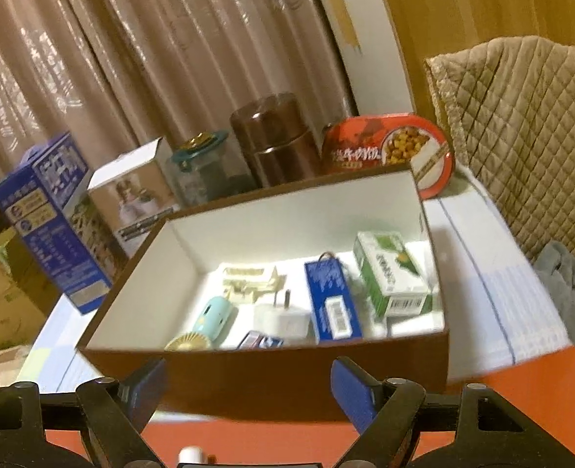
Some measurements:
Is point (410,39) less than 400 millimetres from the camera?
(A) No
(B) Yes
A
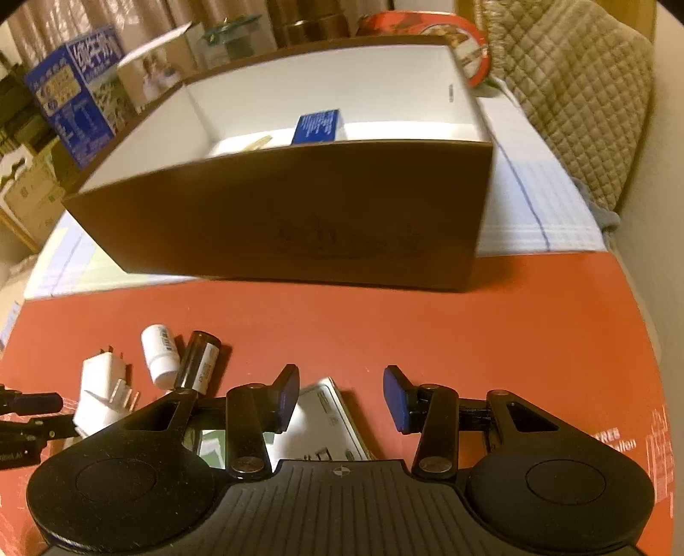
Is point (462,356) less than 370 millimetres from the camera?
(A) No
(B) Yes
B
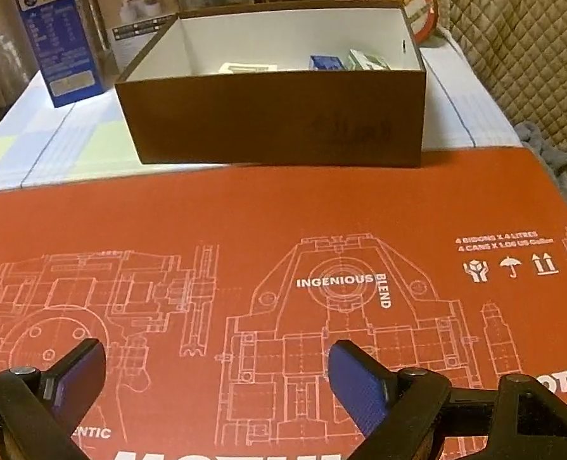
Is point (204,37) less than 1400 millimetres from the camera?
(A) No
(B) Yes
B
